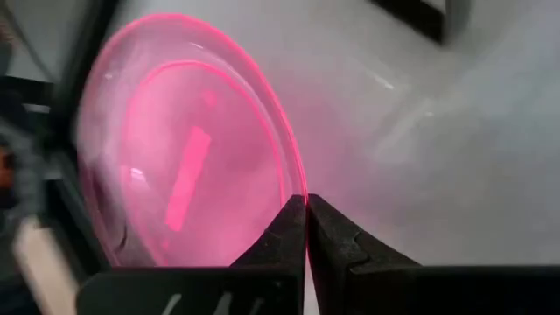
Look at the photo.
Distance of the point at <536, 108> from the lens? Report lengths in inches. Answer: 3.2 inches
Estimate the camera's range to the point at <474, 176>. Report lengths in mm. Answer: 89 millimetres
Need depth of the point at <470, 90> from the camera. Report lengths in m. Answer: 0.089 metres
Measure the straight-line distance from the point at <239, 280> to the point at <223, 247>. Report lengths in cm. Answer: 11.5 centimetres
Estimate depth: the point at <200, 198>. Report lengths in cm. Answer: 15.0 centimetres
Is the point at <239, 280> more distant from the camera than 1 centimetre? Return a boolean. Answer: true
